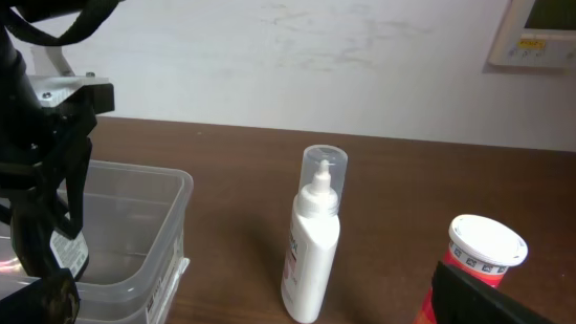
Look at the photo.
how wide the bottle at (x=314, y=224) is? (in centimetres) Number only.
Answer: 3.4
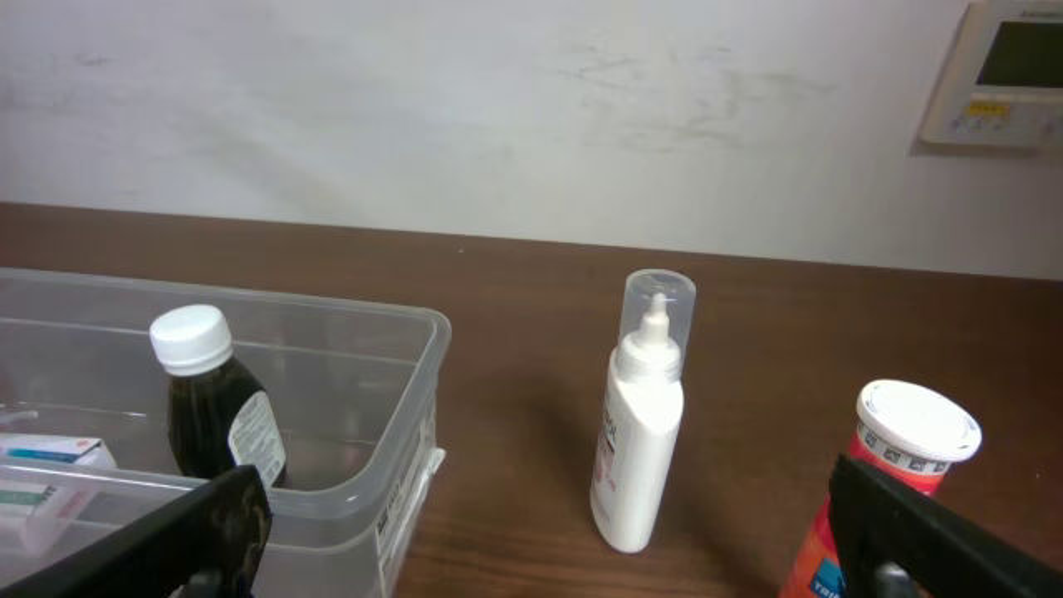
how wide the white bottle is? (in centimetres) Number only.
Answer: 3.5
